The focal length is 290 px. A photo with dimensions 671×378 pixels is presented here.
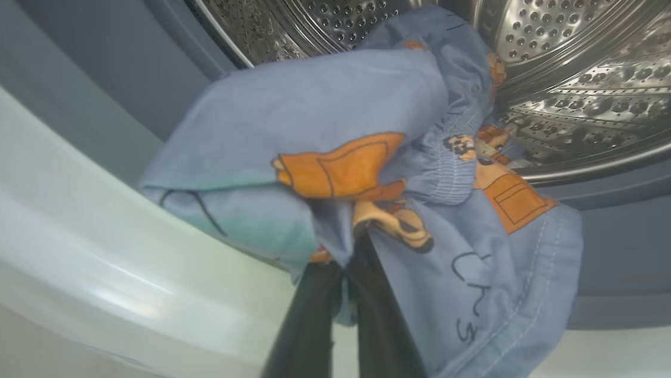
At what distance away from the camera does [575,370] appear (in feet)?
0.458

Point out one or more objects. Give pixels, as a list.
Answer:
- clothes (329, 106)

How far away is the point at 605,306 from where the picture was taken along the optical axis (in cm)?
9.5

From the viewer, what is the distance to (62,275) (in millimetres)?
135

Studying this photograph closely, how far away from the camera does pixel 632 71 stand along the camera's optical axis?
26.9 centimetres

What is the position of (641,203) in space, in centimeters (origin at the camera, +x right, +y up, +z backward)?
(13.9, -0.7, -12.0)

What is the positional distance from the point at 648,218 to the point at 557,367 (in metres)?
0.087

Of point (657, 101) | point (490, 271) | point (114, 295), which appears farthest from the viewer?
point (657, 101)

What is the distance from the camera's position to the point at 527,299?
9.9 centimetres

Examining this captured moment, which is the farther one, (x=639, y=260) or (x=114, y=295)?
(x=114, y=295)

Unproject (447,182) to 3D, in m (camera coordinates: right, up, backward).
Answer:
(0.042, 0.002, -0.107)

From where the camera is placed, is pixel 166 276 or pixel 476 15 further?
pixel 476 15

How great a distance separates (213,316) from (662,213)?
220 millimetres

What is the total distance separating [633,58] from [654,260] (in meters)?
0.305

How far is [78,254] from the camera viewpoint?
13.6 cm

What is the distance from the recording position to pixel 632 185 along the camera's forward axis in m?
0.128

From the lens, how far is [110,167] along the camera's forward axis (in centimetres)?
9.7

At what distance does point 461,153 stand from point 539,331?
0.221ft
